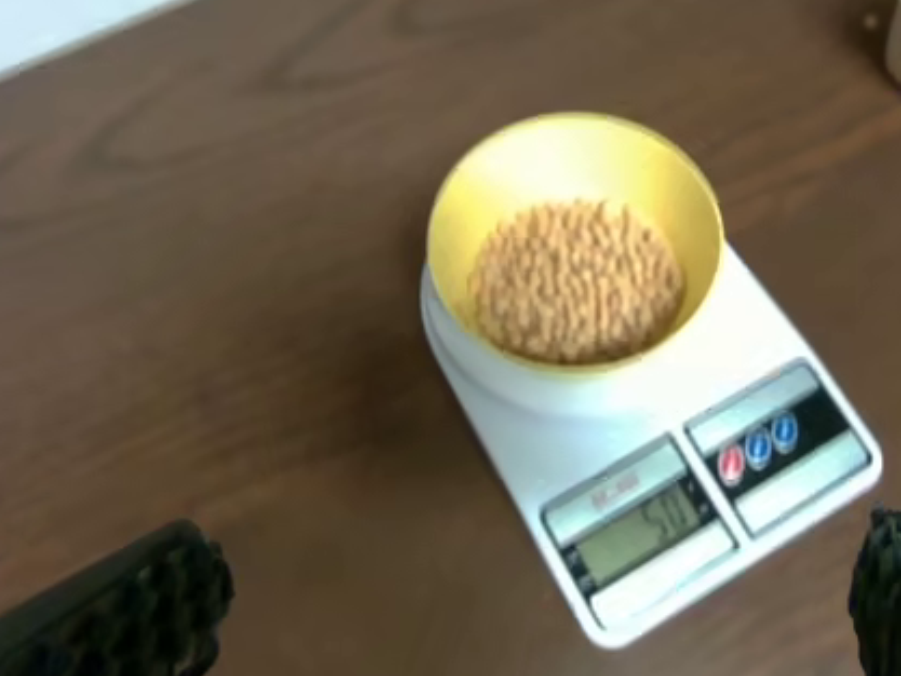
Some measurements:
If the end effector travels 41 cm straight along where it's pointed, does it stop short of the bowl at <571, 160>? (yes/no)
no
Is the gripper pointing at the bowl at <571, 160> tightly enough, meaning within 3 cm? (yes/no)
yes
